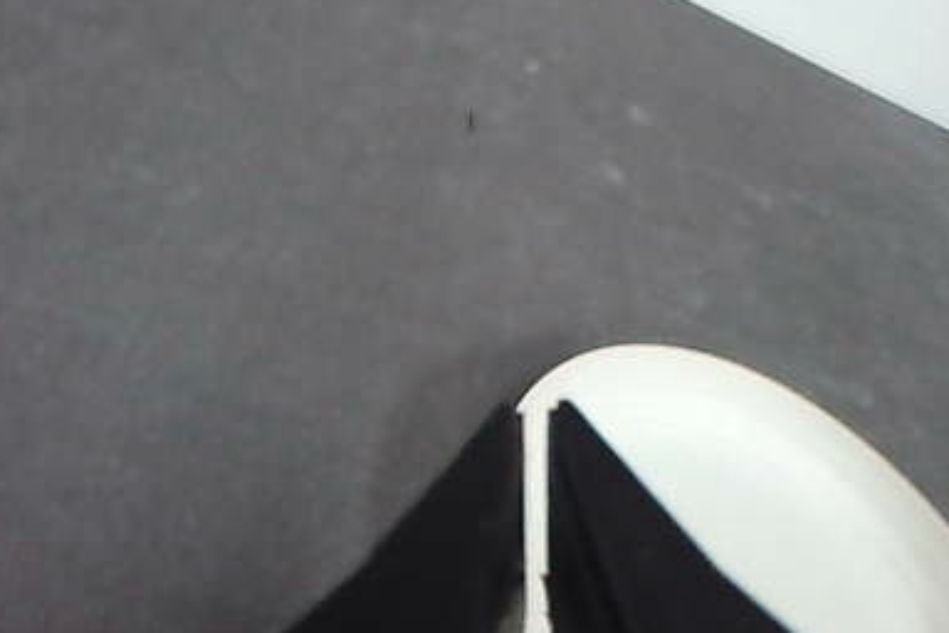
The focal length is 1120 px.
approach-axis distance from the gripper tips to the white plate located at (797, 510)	23.4 cm
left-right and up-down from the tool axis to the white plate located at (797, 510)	right 9.3 cm, down 18.9 cm
